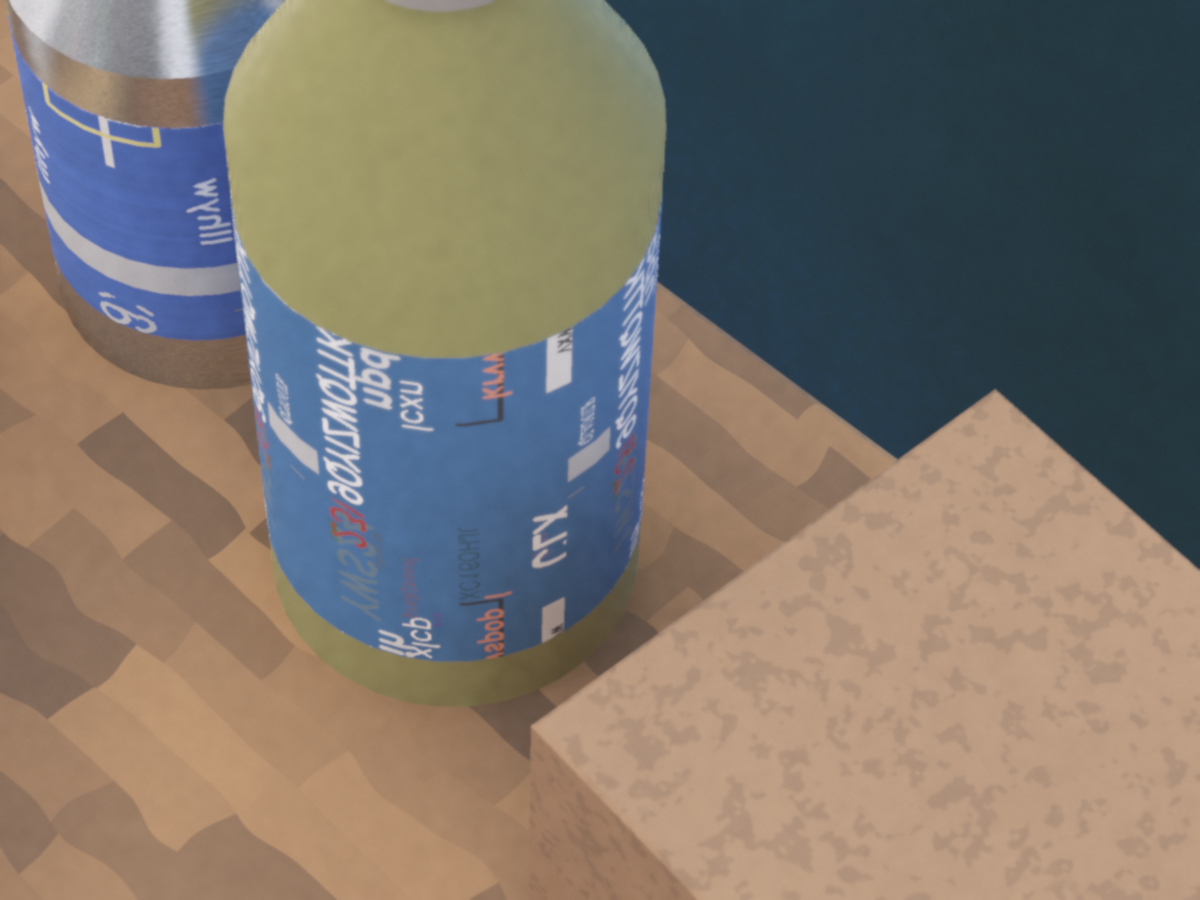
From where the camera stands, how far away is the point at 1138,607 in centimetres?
46.4

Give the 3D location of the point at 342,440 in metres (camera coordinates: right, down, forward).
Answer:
(-0.039, -0.001, 0.478)

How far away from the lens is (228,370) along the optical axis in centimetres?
56.9

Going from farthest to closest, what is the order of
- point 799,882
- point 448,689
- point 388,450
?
point 448,689, point 388,450, point 799,882

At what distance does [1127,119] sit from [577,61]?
597 millimetres

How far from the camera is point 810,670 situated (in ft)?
1.499

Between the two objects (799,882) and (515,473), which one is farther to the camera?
(515,473)

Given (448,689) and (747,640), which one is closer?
(747,640)

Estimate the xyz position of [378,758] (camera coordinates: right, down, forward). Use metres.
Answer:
(-0.037, 0.052, 0.530)

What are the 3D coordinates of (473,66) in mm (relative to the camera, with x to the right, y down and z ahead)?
(-17, -52, 428)

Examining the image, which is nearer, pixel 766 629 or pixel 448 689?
pixel 766 629

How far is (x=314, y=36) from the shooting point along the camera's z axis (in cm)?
43.6

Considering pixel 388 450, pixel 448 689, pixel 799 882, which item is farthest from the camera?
pixel 448 689

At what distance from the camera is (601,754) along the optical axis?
0.448m

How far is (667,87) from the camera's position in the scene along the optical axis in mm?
1190

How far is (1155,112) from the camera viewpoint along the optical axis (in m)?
0.996

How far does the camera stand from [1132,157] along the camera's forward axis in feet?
3.339

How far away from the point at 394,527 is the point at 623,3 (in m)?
0.708

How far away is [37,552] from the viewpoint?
552 millimetres

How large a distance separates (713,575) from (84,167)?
0.425ft

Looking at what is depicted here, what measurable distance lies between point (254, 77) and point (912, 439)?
79.1 cm

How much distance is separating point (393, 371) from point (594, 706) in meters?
0.057

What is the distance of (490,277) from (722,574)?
0.415 feet
